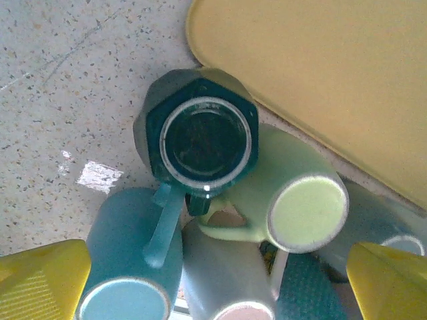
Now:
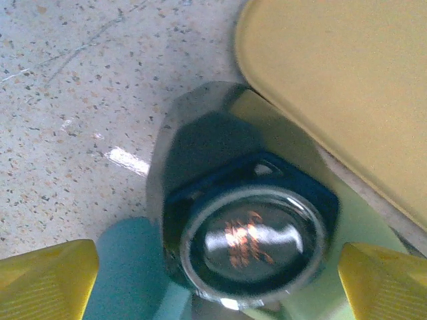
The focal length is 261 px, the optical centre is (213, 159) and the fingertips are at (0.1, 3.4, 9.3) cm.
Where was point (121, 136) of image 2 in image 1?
[108, 119]
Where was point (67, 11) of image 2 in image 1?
[57, 25]
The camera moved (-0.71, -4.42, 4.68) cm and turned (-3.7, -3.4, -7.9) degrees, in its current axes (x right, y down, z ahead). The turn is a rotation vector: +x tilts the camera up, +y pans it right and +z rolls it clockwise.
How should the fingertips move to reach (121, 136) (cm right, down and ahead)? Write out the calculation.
Same point in image 1: (108, 119)
Lens distortion: small
Without the rotation = (108, 119) rotated by (3.7, 3.4, 7.9) degrees = (132, 90)
Parallax in y = 90 - 136 = -46 px
Pixels from centre = 90 - 159 = -69 px
Depth = (focal length * move down - pixels from centre * move ahead) / parallax = (261 * (-4.42) - (-69) * 4.68) / (-46) = (-1153.62 - (-322.92)) / (-46) = -830.7 / (-46) = 18.1 cm
Right of the camera = (x - centre x) * depth / focal length = (121 - 213) * 18.1 / 261 = -6.4 cm
Down from the camera = (y - centre y) * depth / focal length = (136 - 159) * 18.1 / 261 = -1.6 cm
From the fingertips = (right, down, depth) - fingertips = (-6.4, -1.6, 18.1) - (0.1, 3.4, 9.3) = (-6.5, -5.0, 8.8) cm
Between the fingers? no
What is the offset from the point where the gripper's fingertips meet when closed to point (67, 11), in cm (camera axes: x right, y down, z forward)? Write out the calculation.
Same point in image 1: (57, 25)
Lens distortion: small
Without the rotation = (57, 25) rotated by (3.7, 3.4, 7.9) degrees = (93, -12)
Parallax in x = 93 - 67 = 26 px
Pixels from centre = 93 - 213 = -120 px
Depth = (focal length * move right - pixels from centre * move ahead) / parallax = (261 * (-0.71) - (-120) * 4.68) / 26 = (-185.31 - (-561.6)) / 26 = 376.29 / 26 = 14.5 cm
Right of the camera ~ -8.2 cm
Down from the camera ~ -8.4 cm
From the fingertips = (right, down, depth) - fingertips = (-8.2, -8.4, 14.5) - (0.1, 3.4, 9.3) = (-8.3, -11.8, 5.2) cm
Between the fingers? no
